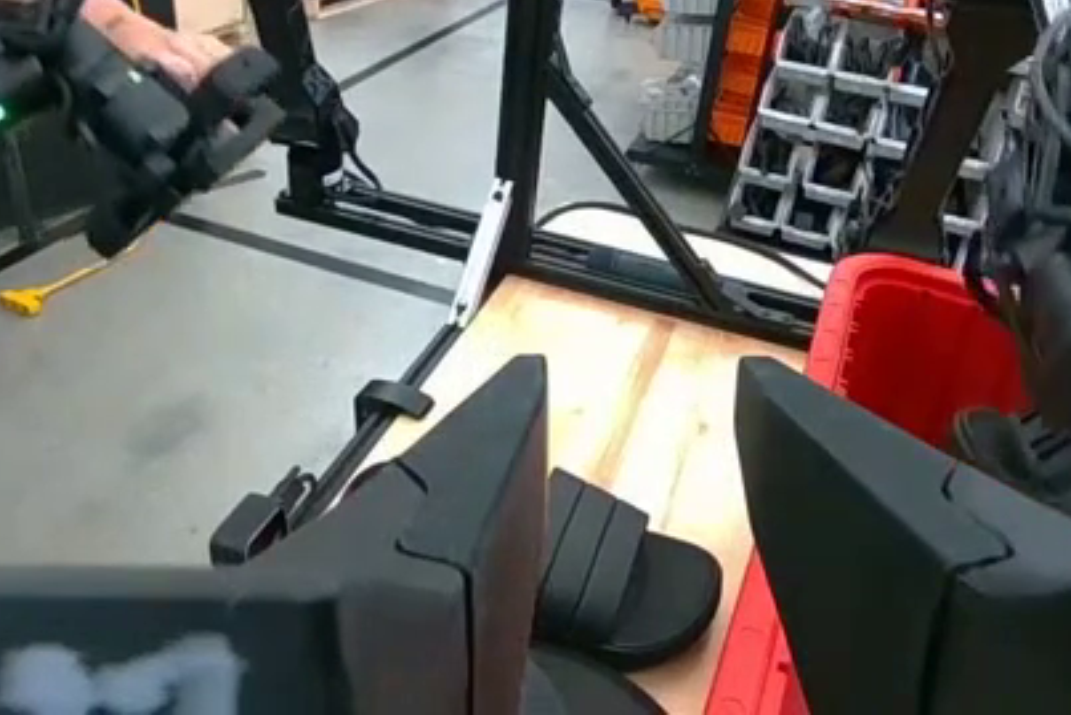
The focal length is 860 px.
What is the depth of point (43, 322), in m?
1.917
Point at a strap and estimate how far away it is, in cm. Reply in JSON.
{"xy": [596, 527], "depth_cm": 56.4}
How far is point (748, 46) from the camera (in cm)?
252.2
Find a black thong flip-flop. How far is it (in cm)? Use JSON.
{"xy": [633, 583], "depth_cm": 55.8}
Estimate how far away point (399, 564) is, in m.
0.057
